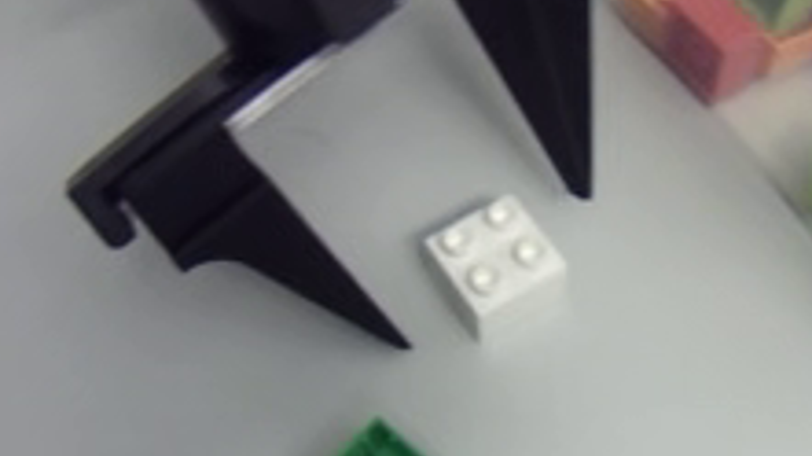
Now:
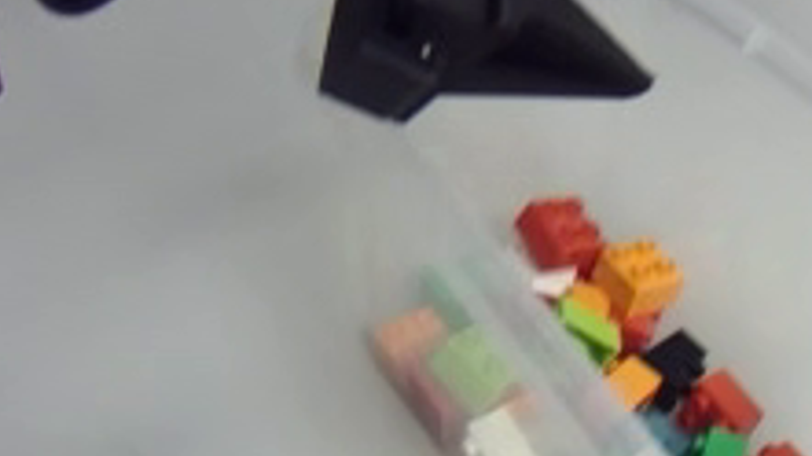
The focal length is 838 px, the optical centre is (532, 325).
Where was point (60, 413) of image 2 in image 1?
hidden
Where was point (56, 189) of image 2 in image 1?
out of view
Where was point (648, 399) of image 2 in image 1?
out of view
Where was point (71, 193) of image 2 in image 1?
out of view
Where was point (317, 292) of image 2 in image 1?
out of view
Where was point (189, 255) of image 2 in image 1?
out of view
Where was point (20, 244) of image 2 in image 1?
out of view
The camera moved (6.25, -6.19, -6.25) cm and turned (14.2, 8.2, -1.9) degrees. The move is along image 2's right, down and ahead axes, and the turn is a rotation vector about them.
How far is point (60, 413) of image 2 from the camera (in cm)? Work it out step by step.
Same point in image 1: hidden, so can't triangulate
Estimated depth: about 35.8 cm
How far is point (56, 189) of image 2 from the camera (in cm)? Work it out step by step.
Same point in image 1: out of view, so can't triangulate
Estimated depth: about 45.3 cm
